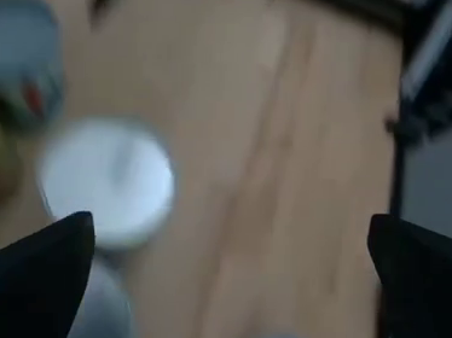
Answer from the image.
Viewed from the camera, which direction does the small can at (0, 25) move if it trades places with the lid at (105, 169): right or left? -> Right
Is nudging the small can at (0, 25) to the left in the camera frame the way to close the gap between it and the gripper? -> No
